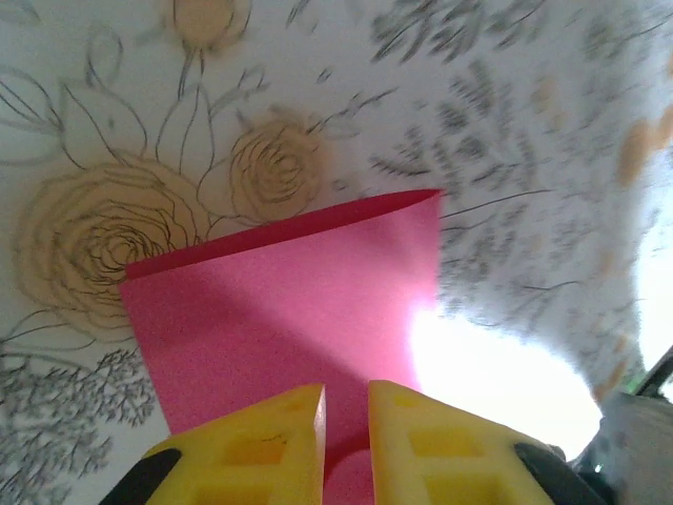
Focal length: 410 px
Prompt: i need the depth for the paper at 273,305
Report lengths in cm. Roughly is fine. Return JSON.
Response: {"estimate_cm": 12}

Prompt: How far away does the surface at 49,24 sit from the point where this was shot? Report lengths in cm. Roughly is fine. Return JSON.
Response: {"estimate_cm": 7}

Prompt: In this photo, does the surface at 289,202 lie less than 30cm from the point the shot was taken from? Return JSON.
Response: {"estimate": true}

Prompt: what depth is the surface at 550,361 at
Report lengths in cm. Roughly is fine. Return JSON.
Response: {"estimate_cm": 25}

